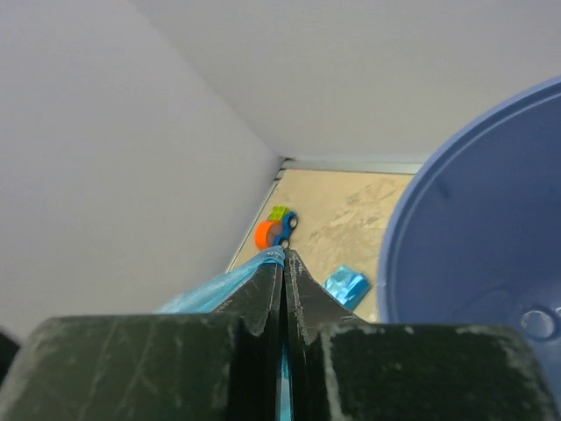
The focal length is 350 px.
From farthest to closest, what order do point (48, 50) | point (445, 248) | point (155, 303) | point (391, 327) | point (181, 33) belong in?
1. point (155, 303)
2. point (181, 33)
3. point (48, 50)
4. point (445, 248)
5. point (391, 327)

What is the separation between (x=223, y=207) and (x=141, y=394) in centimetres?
76.5

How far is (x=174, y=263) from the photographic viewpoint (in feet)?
2.363

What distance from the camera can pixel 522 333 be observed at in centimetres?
36.8

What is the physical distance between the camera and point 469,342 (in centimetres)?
3.2

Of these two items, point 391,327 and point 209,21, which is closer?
point 391,327

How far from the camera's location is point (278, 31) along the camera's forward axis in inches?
19.72

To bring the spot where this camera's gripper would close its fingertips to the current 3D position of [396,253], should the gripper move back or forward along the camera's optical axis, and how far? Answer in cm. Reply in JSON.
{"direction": "forward", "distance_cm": 6.9}

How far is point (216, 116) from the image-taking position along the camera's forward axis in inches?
29.15

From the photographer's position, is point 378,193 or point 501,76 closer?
point 501,76

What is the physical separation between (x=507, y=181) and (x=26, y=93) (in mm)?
640

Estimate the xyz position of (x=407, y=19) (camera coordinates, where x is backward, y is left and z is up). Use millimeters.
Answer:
(-392, -137, 225)

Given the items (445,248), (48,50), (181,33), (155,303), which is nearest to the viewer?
(445,248)

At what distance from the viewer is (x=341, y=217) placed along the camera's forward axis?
630 mm

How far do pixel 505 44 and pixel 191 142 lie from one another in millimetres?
554

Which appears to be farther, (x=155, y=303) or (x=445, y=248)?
(x=155, y=303)

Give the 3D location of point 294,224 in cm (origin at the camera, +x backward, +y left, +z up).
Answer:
(-68.6, -1.5, -1.6)

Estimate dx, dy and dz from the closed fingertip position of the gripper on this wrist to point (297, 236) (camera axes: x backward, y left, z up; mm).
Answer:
(-524, -21, -22)

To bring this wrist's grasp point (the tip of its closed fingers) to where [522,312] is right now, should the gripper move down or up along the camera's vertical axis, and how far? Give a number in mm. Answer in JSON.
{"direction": "down", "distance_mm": 88}

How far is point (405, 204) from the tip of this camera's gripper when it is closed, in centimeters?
11.3

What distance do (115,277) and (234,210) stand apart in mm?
287

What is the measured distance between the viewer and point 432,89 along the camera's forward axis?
0.459 m

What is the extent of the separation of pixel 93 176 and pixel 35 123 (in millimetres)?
114

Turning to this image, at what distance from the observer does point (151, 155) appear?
2.160 ft

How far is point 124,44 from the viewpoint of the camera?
0.599 metres

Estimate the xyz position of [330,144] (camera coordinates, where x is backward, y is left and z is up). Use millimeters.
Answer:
(-699, -88, 145)

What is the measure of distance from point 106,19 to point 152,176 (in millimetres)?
275
